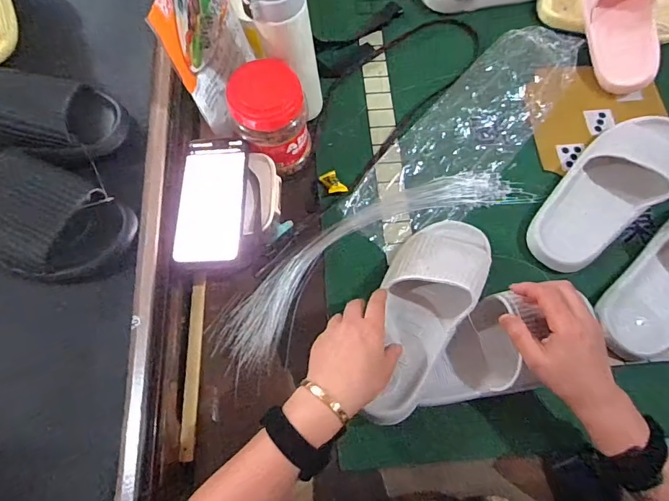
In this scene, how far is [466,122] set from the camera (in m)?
0.62

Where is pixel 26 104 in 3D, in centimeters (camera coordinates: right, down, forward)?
(-30.5, -14.5, 43.3)

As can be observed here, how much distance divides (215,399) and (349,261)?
0.764ft

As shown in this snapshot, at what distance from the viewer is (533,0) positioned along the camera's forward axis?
693 millimetres

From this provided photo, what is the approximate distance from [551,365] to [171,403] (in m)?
0.40

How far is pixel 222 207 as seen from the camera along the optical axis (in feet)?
1.64

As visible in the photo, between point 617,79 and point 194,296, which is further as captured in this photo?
point 617,79

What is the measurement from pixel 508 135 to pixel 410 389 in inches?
15.68

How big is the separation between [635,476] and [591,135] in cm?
46.0

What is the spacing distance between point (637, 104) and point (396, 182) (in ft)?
1.32

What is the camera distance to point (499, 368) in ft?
1.59

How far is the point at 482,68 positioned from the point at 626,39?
221 mm

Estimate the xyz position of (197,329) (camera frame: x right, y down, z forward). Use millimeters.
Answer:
(-168, 97, 530)

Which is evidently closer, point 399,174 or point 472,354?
point 472,354

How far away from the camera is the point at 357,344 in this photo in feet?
1.31

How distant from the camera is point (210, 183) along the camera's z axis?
0.51 m

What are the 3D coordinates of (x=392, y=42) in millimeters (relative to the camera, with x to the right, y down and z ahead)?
(94, -333, 679)

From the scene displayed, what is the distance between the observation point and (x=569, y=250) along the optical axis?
20.79 inches

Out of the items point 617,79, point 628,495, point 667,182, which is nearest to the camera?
point 628,495

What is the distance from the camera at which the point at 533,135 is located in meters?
0.62

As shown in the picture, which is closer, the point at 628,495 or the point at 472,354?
the point at 628,495

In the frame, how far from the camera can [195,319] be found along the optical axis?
1.753 feet

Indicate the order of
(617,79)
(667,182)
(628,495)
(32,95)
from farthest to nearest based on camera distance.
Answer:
(617,79)
(667,182)
(32,95)
(628,495)
